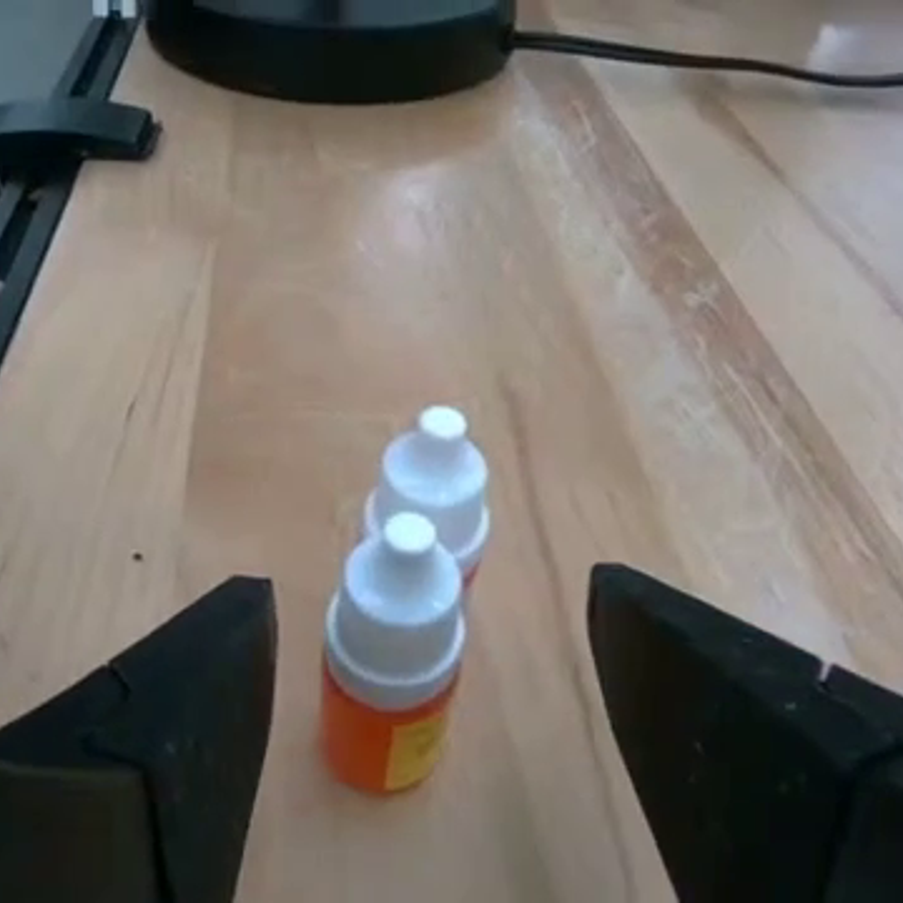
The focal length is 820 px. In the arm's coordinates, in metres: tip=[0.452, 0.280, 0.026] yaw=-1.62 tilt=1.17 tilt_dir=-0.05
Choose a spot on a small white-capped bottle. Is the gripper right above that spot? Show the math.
Small white-capped bottle: pixel (435, 465)
Spot straight below the gripper: (437, 595)
Offset right in the image ≈ -0.001 m
Offset up in the image ≈ 0.009 m
Image right, in the arm's axes = (cos(yaw), sin(yaw)) = (cos(-1.62), sin(-1.62)) = (-0.049, -0.999)
Image up, in the arm's axes = (-sin(yaw), cos(yaw)) = (0.999, -0.049)
Move = offset right × image right + offset up × image up = -0.001 × (-0.049, -0.999) + 0.009 × (0.999, -0.049) = (0.009, 0.001) m
Goal = tip + move = (0.452, 0.280) + (0.009, 0.001) = (0.461, 0.281) m
Length of the move = √(0.009² + 0.001²) = 0.009 m
Lined up (within 0.02 m)? 0.009 < 0.02, so yes
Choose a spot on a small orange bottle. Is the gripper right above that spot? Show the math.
Small orange bottle: pixel (395, 623)
Spot straight below the gripper: (437, 595)
Offset right in the image ≈ -0.006 m
Offset up in the image ≈ -0.012 m
Image right, in the arm's axes = (cos(yaw), sin(yaw)) = (cos(-1.62), sin(-1.62)) = (-0.049, -0.999)
Image up, in the arm's axes = (-sin(yaw), cos(yaw)) = (0.999, -0.049)
Move = offset right × image right + offset up × image up = -0.006 × (-0.049, -0.999) + (-0.012) × (0.999, -0.049) = (-0.012, 0.007) m
Goal = tip + move = (0.452, 0.280) + (-0.012, 0.007) = (0.440, 0.287) m
Length of the move = √((-0.012)² + 0.007²) = 0.014 m
Lined up (within 0.02 m)? 0.014 < 0.02, so yes
